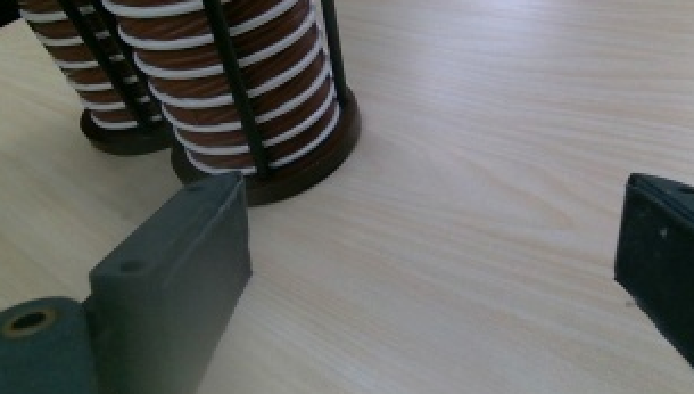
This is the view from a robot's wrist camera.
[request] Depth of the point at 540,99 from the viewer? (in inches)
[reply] 10.4 in
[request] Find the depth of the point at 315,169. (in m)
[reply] 0.253 m
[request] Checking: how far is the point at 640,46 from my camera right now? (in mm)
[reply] 279 mm
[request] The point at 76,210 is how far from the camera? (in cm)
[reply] 29.0 cm
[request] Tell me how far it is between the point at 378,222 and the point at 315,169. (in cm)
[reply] 4.6 cm
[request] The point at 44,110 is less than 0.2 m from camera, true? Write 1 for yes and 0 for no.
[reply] 0
